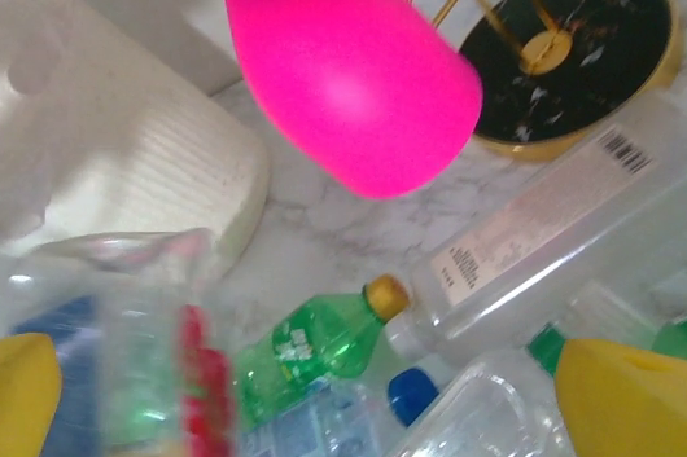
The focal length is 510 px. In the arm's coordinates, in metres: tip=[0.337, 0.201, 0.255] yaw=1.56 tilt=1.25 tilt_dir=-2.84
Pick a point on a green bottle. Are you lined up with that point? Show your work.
Green bottle: at (328, 337)
Where the gripper would land if lowered vertically: below the image
Offset right in the image ~ -0.153 m
Offset up in the image ~ 0.098 m
Image right, in the arm's axes = (cos(yaw), sin(yaw)) = (cos(1.56), sin(1.56)) = (0.011, 1.000)
Image up, in the arm's axes = (-sin(yaw), cos(yaw)) = (-1.000, 0.011)
Move = offset right * image right + offset up * image up = -0.153 * (0.011, 1.000) + 0.098 * (-1.000, 0.011) = (-0.100, -0.152) m
Goal = tip + move = (0.337, 0.201) + (-0.100, -0.152) = (0.237, 0.049) m
Distance to move = sqrt((-0.100)**2 + (-0.152)**2) = 0.182 m
Lined up (within 0.02 m)? 0.182 >= 0.02, so no
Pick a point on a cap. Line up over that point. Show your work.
Cap: at (386, 295)
Where the gripper would land if lowered vertically: below the image
Offset right in the image ~ -0.108 m
Offset up in the image ~ 0.116 m
Image right, in the arm's axes = (cos(yaw), sin(yaw)) = (cos(1.56), sin(1.56)) = (0.011, 1.000)
Image up, in the arm's axes = (-sin(yaw), cos(yaw)) = (-1.000, 0.011)
Move = offset right * image right + offset up * image up = -0.108 * (0.011, 1.000) + 0.116 * (-1.000, 0.011) = (-0.117, -0.107) m
Goal = tip + move = (0.337, 0.201) + (-0.117, -0.107) = (0.220, 0.094) m
Distance to move = sqrt((-0.117)**2 + (-0.107)**2) = 0.159 m
Lined up already (within 0.02 m)? 0.159 >= 0.02, so no
